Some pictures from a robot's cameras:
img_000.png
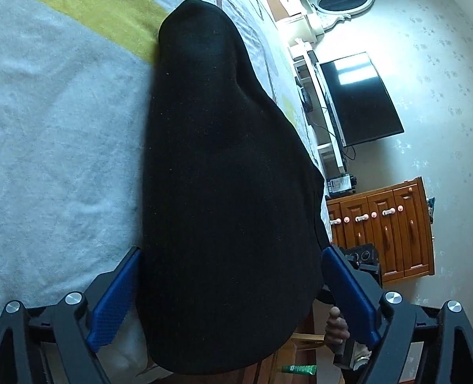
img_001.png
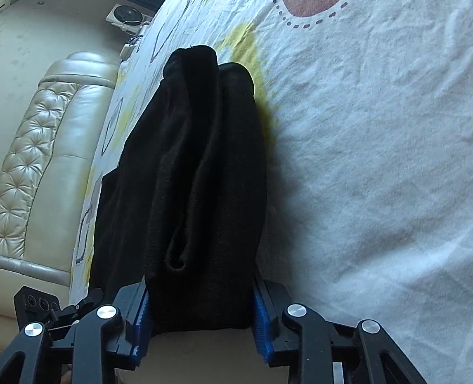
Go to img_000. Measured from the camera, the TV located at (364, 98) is 5 ft away.
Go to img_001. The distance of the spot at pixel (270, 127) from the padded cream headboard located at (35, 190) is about 4 ft.
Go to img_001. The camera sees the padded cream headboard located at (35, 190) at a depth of 3 ft.
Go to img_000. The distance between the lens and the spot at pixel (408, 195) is 4 ft.
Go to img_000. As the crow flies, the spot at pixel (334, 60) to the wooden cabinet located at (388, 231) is 5 ft.
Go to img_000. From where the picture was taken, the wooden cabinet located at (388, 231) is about 4 ft away.
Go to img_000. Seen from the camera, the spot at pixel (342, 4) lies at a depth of 6 ft.
